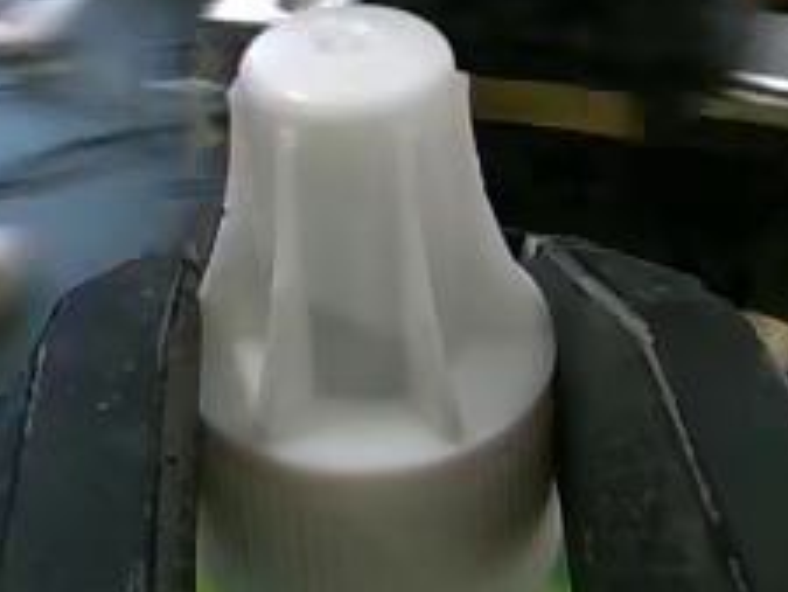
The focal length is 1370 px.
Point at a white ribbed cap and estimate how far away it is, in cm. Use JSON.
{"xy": [379, 348], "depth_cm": 8.4}
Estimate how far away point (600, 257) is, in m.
0.09
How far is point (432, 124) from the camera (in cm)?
8.4
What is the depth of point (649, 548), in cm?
7.1
